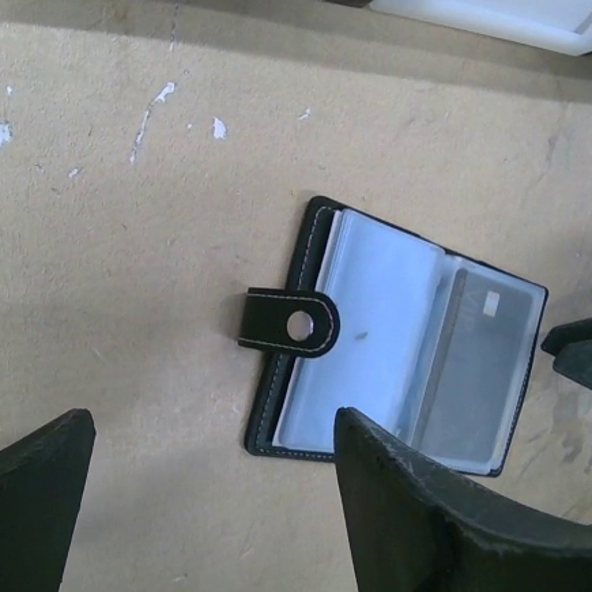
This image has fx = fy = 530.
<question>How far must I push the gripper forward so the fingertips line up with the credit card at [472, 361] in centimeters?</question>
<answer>7.2</answer>
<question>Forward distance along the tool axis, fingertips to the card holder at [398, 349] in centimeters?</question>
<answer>6.3</answer>
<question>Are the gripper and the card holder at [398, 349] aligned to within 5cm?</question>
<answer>No</answer>
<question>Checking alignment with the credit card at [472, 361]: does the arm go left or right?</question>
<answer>right</answer>
